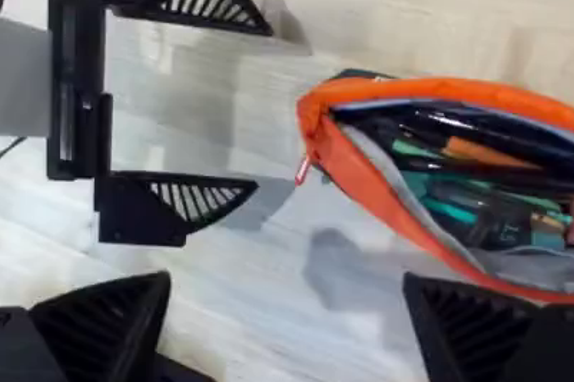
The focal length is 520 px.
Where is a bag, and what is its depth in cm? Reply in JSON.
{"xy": [487, 173], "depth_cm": 33.1}
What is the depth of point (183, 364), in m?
0.466
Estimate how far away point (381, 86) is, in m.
0.290
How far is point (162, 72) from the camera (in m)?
0.443
